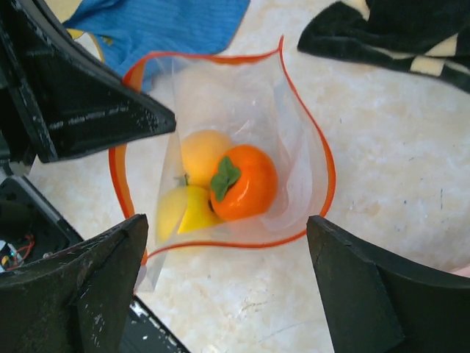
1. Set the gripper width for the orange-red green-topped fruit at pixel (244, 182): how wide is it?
The true width of the orange-red green-topped fruit at pixel (244, 182) is 2.9 inches.
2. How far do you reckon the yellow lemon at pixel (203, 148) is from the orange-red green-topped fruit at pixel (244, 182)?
From the yellow lemon at pixel (203, 148) to the orange-red green-topped fruit at pixel (244, 182) it is 3.7 inches.
